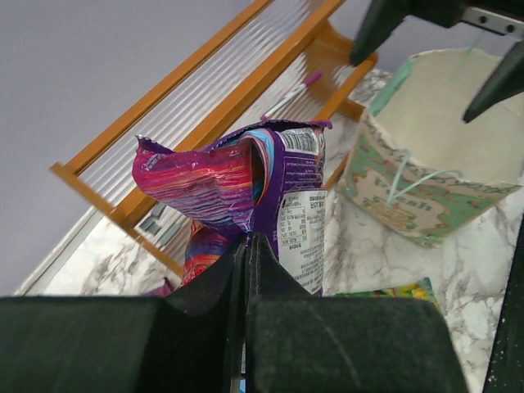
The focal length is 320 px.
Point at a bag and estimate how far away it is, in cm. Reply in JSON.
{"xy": [403, 176], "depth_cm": 38.6}
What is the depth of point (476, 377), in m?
0.464
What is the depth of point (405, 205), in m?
0.447
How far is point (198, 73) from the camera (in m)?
0.387
